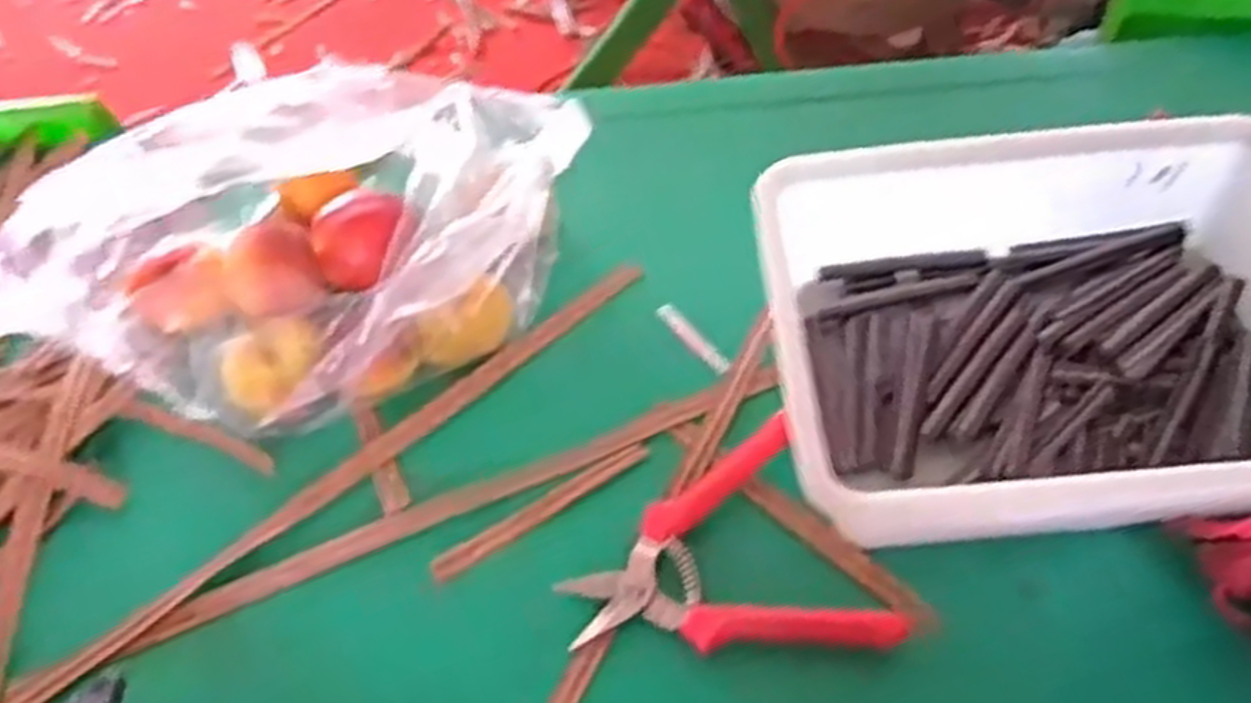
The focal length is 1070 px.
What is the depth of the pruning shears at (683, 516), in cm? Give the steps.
Edge pixels: (579, 632), (912, 632)
Actual span across the view: about 15.0 cm
Apparent span = 912 - 579 = 333 px
Depth = focal length * actual span / apparent span = 1070 * 15.0 / 333 = 48.2 cm
